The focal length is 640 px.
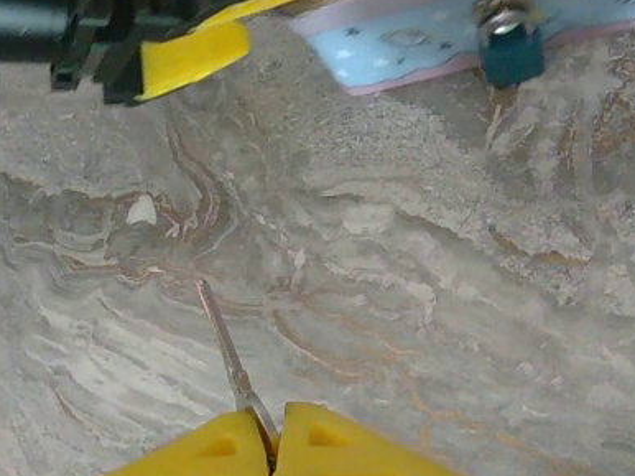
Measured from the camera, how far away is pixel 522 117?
0.285 metres

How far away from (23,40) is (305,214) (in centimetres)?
15.0

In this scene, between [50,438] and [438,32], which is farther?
[50,438]

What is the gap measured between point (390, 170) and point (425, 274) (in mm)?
53

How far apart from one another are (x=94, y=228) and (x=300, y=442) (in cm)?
31.4

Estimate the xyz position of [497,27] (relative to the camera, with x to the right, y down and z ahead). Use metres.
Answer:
(0.070, -0.082, 0.252)

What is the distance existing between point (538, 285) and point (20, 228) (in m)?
0.305

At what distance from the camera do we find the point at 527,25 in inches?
9.99

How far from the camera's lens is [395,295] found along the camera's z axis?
0.932 ft

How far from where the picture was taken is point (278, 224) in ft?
1.044

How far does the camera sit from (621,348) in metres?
0.245

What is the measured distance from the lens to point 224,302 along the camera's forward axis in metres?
0.317

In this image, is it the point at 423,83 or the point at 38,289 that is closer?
the point at 423,83

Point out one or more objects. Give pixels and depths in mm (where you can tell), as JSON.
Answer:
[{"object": "light padlock", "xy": [507, 56], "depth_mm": 260}, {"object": "thin key", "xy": [229, 361]}]

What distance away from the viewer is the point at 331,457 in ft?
0.255

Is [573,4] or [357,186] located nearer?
[573,4]

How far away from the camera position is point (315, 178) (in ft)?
1.044

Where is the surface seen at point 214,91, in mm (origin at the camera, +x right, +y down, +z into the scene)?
(-59, -84, 361)
